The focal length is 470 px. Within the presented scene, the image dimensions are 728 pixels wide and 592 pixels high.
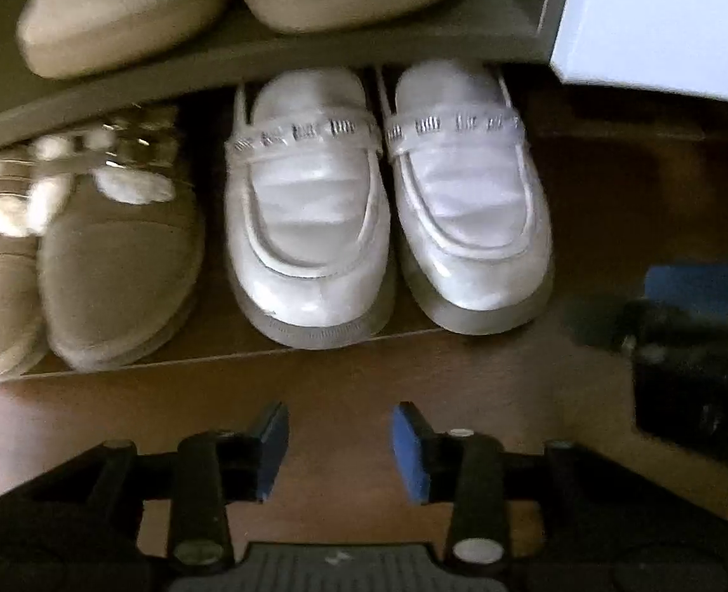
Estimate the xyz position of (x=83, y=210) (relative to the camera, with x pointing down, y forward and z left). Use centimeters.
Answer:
(-4.8, 22.8, 15.4)

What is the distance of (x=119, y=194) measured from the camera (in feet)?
0.751

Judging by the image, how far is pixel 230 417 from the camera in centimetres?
23.6

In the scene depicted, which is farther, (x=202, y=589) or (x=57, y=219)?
(x=57, y=219)

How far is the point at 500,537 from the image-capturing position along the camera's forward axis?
0.211 feet

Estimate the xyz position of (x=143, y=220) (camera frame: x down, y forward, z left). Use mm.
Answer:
(-41, 233, 117)

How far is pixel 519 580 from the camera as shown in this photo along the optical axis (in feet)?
0.179

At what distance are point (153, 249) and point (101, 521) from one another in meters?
0.194

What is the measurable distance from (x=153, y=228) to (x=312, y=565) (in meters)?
0.217

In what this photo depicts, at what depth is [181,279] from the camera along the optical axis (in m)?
0.239

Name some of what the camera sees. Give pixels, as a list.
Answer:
- grey shelf [277, 60]
- fur-trimmed shoes [87, 263]
- floor [404, 371]

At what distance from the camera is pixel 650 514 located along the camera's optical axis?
0.063 metres

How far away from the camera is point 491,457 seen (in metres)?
0.092

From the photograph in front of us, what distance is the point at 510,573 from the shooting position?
57mm

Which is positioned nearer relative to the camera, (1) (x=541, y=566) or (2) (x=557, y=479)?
(1) (x=541, y=566)

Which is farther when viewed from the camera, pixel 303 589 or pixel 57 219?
pixel 57 219

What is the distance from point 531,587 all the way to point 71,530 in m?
0.068

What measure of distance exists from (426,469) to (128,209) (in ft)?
0.691
